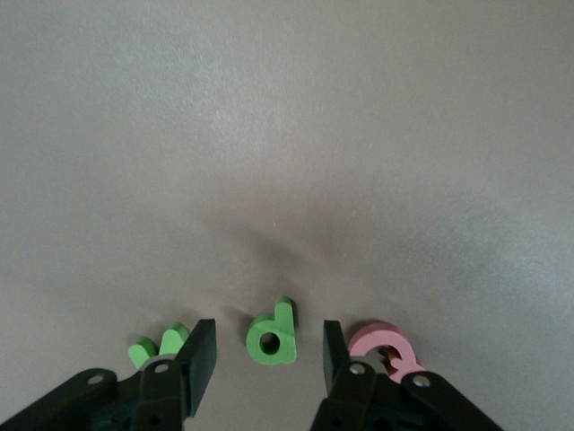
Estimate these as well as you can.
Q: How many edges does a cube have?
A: Twelve
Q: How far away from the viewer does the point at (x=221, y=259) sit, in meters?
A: ~0.173m.
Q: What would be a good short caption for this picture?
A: Colorful letter shapes near a black gripper
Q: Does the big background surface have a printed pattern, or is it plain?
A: Plain, with soft shadows
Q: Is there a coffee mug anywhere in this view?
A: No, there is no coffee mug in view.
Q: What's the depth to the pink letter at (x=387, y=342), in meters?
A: ~0.168m.
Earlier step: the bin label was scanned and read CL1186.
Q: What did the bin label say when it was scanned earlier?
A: The bin label read CL1186.
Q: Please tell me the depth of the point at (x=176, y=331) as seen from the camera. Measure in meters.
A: ~0.173m.
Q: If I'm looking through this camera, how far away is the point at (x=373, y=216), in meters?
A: ~0.167m.
